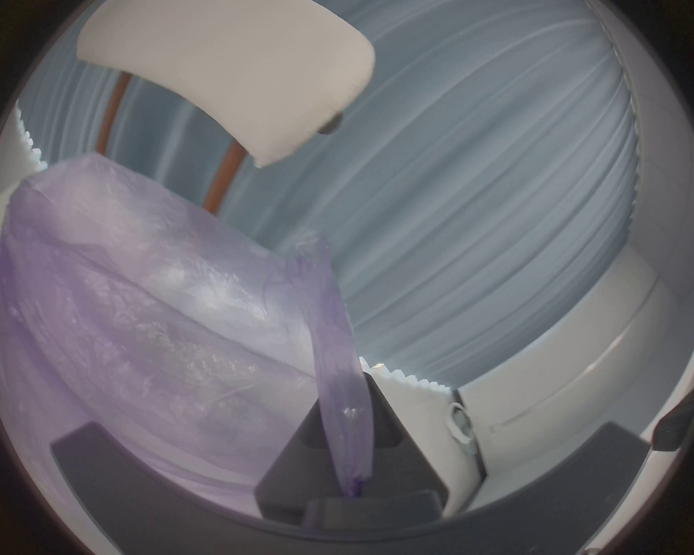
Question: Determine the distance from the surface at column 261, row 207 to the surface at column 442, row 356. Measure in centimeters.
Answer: The distance is about 123.2 centimeters.

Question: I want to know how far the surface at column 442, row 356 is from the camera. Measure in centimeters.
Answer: About 105.8 centimeters from the camera.

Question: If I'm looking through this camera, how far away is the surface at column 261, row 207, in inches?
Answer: Looks like 17.1 inches.

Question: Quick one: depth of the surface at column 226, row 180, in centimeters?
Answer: That's 22.0 centimeters.

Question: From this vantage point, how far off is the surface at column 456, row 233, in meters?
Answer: Approximately 0.543 meters.

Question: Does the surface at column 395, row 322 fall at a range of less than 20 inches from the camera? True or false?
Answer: false

